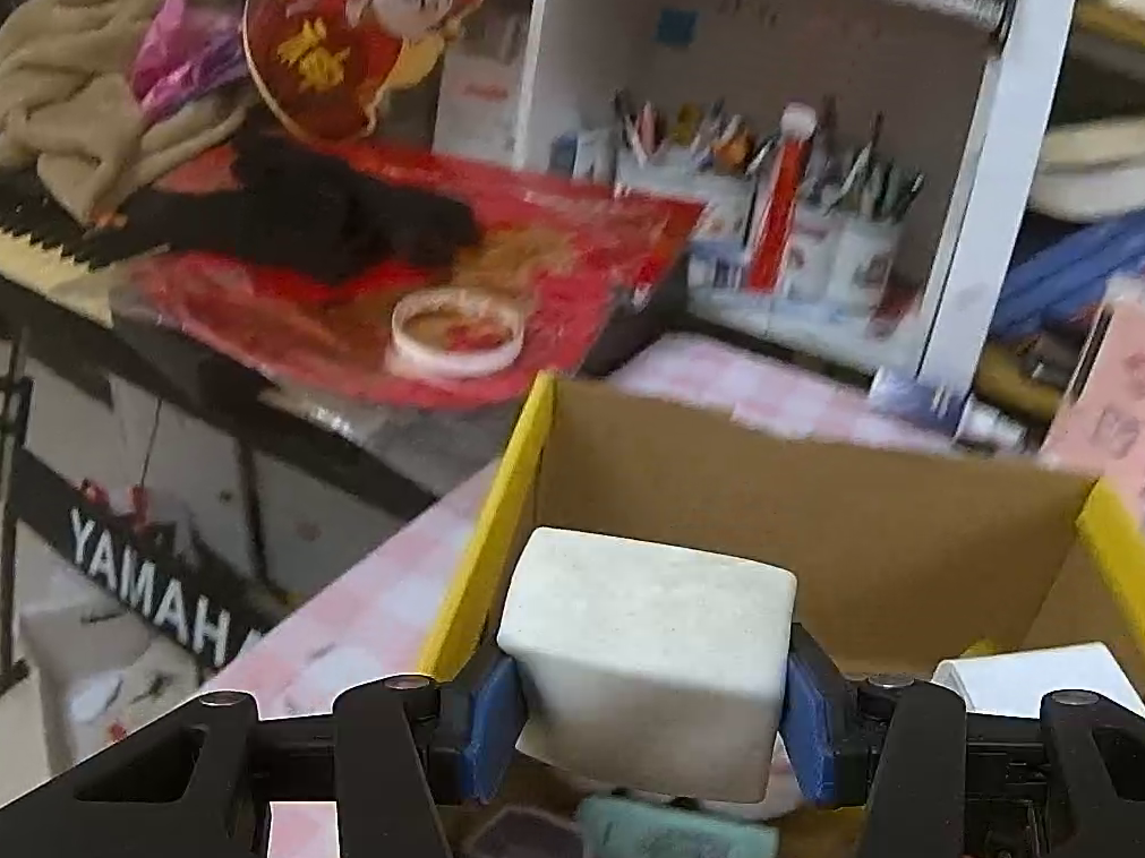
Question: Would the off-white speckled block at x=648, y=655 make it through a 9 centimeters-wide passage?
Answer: Yep

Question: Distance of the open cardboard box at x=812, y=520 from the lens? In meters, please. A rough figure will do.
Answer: Approximately 0.33 meters

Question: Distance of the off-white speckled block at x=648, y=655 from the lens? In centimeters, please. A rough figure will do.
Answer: Approximately 12 centimeters

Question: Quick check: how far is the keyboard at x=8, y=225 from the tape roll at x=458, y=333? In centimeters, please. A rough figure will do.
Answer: Approximately 56 centimeters

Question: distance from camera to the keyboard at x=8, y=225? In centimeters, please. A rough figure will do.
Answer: Approximately 64 centimeters

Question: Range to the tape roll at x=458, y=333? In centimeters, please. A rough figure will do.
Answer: Approximately 51 centimeters

